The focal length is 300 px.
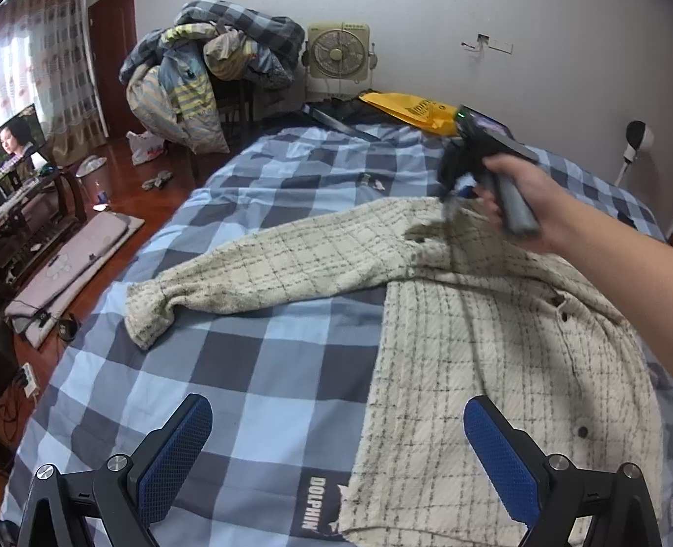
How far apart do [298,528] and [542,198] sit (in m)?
0.386

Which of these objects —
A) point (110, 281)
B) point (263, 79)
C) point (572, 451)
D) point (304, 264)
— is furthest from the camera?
point (263, 79)

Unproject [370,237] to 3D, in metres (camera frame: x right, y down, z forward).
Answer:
(0.053, -0.056, 0.471)

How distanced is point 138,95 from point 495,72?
2.020 meters

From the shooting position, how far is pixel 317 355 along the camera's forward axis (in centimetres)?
34.2

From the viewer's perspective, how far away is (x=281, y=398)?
30.2cm

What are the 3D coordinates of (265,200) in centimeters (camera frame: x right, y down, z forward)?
(-13.8, -14.4, 56.9)

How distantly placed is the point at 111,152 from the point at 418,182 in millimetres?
3099

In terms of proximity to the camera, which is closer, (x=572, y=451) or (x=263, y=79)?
(x=572, y=451)

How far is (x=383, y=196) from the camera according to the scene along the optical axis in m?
0.575

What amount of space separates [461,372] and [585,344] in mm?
225

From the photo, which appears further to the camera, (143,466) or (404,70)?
(404,70)

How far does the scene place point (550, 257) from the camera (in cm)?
42.7

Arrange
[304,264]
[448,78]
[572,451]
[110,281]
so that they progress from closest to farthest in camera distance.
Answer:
[572,451] → [304,264] → [110,281] → [448,78]

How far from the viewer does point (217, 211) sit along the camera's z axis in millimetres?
549

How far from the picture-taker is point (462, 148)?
30.3 cm

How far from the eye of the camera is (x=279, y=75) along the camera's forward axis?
1307 mm

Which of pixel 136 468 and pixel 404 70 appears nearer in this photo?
pixel 136 468

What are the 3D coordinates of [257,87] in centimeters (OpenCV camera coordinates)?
(-45.1, -109.4, 147.8)

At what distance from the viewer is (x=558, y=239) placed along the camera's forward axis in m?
0.231

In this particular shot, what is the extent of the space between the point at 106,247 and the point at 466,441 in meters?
1.548

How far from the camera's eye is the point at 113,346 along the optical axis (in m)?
0.333

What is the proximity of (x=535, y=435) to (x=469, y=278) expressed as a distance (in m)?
0.237
